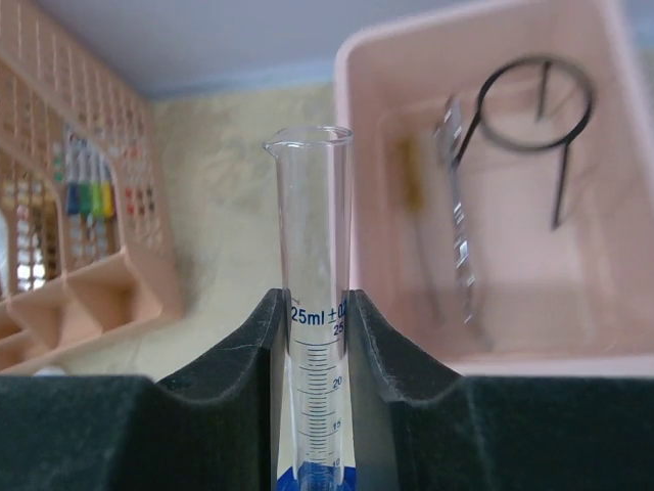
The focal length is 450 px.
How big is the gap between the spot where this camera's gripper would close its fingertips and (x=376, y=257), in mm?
243

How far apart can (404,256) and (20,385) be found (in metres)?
0.43

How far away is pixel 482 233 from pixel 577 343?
0.425 ft

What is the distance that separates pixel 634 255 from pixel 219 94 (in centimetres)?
50.8

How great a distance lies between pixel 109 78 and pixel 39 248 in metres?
0.23

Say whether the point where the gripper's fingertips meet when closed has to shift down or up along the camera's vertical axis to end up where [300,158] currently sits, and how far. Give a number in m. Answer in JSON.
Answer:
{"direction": "up", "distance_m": 0.042}

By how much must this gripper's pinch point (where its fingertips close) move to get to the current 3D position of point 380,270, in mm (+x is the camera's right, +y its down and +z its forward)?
(50, 4, 243)

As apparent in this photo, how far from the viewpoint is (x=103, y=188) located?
53.6cm

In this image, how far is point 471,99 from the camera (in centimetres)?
44.8

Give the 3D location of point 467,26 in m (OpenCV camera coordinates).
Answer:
(0.115, -0.180, 0.366)

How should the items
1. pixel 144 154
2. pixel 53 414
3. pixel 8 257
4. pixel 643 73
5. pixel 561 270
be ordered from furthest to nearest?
pixel 144 154 → pixel 8 257 → pixel 643 73 → pixel 561 270 → pixel 53 414

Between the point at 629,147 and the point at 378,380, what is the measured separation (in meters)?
0.31

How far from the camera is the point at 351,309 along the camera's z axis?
0.13 metres

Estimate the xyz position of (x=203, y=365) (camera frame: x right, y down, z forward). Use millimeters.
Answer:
(-23, 23, 84)

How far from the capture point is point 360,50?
1.246ft

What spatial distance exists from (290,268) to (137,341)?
0.46 m

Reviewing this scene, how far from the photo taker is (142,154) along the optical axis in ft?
1.86

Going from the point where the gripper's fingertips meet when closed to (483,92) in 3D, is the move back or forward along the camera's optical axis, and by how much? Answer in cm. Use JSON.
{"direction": "forward", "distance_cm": 20.1}

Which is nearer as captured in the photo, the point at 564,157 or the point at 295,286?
the point at 295,286

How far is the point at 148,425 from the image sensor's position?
0.128 ft

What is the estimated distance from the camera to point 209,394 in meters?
0.07

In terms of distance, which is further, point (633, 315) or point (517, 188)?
point (517, 188)

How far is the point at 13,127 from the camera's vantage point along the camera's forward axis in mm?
487

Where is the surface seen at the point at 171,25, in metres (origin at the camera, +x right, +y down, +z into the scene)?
(-0.181, -0.255, 0.513)

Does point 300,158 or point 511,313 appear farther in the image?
point 511,313

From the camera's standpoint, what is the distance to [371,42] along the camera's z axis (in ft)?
1.23

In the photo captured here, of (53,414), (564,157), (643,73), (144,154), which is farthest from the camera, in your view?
(144,154)
